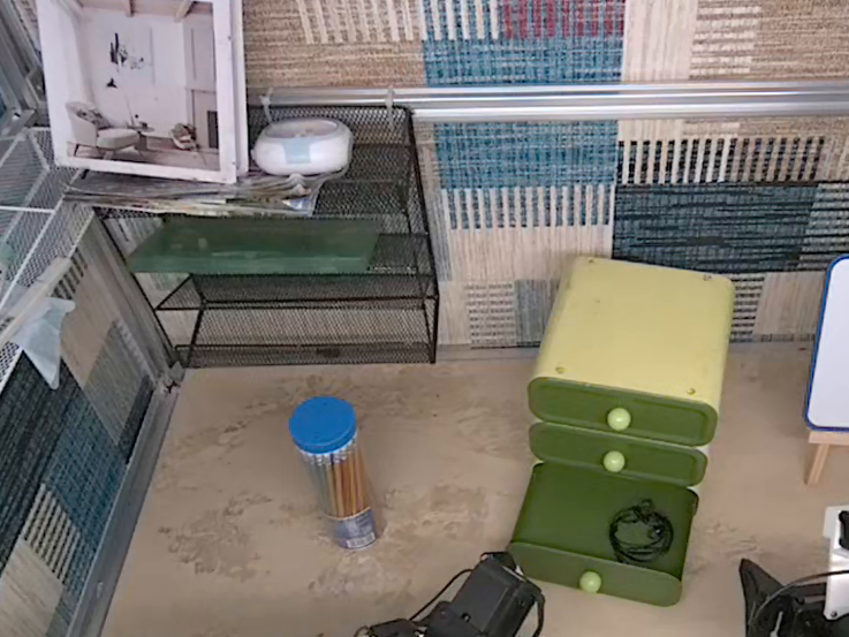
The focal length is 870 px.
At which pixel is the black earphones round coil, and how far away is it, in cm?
(638, 531), 103.3 cm
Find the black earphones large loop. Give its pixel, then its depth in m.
(615, 523), 1.035 m
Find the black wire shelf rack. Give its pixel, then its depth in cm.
(349, 280), 116.8 cm
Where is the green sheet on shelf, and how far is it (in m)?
(168, 249), 1.022 m
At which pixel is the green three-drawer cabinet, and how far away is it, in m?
(624, 389), 0.888 m
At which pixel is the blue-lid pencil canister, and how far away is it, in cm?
(324, 430), 88.7 cm
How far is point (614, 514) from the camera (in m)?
1.038
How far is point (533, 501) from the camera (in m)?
1.050
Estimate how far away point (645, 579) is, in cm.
93.8
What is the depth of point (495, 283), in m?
1.188
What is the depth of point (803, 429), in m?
1.039
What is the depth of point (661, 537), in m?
1.022
